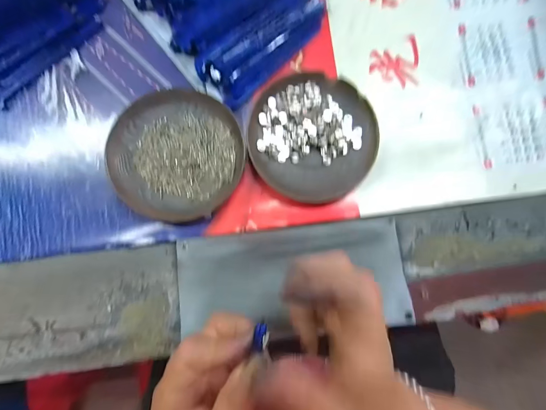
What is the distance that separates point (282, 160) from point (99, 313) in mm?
211

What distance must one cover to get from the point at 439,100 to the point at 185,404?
0.32 m

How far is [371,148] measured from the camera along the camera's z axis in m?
0.25

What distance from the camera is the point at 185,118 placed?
0.26 m

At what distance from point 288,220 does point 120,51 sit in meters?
0.23

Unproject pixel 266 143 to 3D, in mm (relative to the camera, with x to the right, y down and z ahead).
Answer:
(-5, -55, 254)

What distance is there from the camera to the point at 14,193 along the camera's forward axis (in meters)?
0.25

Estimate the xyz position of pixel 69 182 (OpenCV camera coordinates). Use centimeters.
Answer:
(-18.6, -2.1, 25.7)

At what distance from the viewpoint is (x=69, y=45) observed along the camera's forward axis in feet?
0.87

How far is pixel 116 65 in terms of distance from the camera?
0.878 feet

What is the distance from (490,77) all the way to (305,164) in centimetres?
20.1

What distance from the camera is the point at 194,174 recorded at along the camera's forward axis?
0.25 m

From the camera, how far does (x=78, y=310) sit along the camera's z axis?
0.25 metres

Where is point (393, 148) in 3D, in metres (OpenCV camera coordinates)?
(0.113, -0.053, 0.265)

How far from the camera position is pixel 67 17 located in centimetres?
25.8

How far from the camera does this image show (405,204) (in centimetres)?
25.8

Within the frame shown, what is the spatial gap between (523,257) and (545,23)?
23.0 cm

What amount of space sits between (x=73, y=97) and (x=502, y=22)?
0.42m
